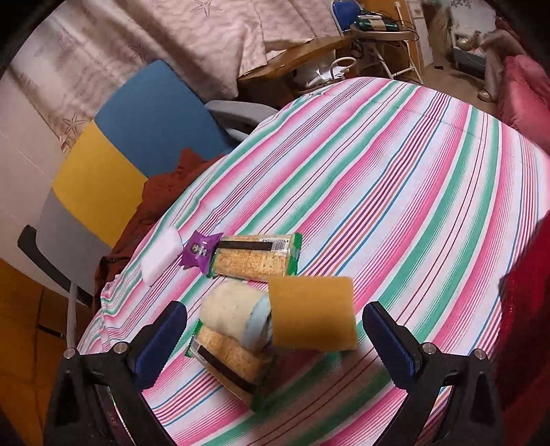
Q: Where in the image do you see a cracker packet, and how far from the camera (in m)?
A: (228, 360), 0.173m
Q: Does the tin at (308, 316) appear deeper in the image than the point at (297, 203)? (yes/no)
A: no tin visible
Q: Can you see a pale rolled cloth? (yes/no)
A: yes
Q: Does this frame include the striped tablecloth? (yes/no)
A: yes
